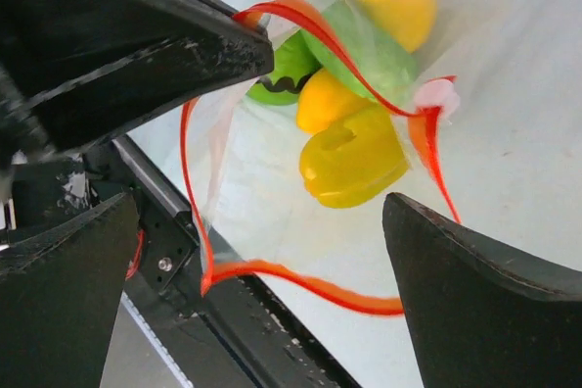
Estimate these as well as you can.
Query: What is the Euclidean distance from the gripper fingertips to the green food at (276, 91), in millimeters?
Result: 210
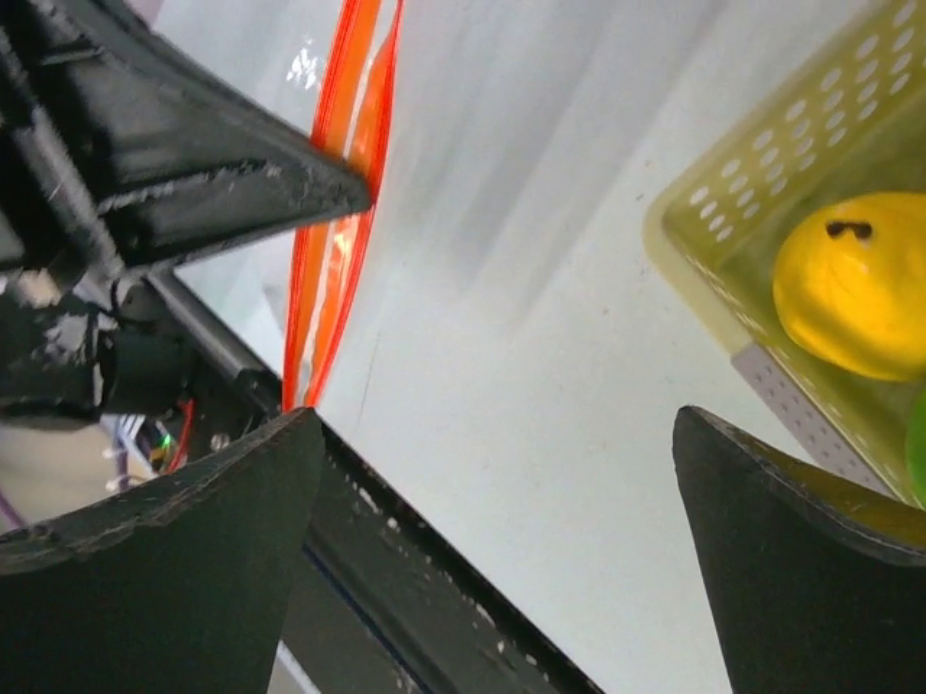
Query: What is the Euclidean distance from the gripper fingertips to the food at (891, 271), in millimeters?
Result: 139
